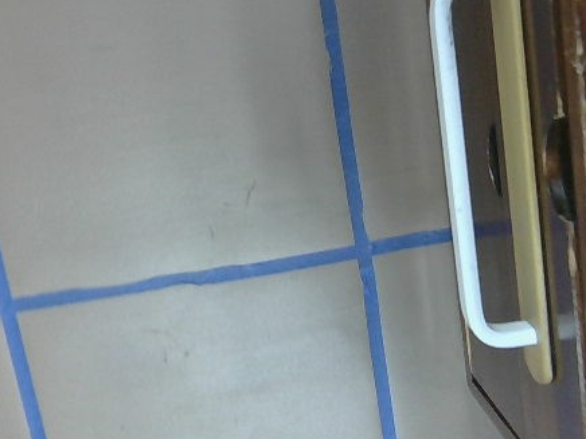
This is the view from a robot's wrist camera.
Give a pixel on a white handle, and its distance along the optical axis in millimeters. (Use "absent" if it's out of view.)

column 452, row 145, 268 millimetres

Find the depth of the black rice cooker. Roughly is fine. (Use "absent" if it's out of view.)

absent

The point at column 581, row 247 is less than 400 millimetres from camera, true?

yes

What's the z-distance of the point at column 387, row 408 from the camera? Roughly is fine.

around 446 millimetres

